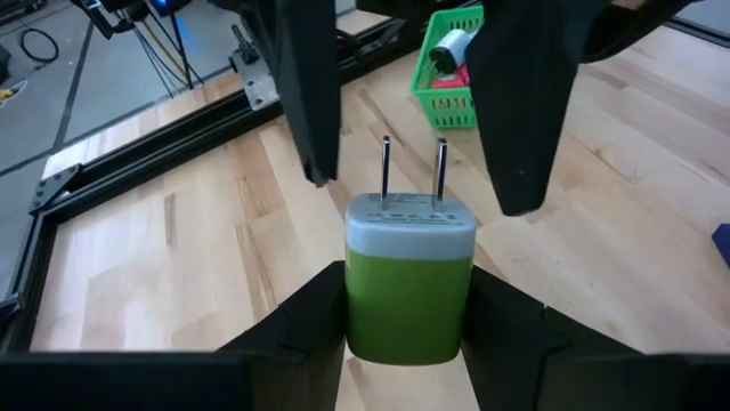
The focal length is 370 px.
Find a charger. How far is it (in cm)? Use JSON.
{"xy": [407, 274], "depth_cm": 7.8}
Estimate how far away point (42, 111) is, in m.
2.88
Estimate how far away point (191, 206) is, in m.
0.41
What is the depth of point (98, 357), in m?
0.04
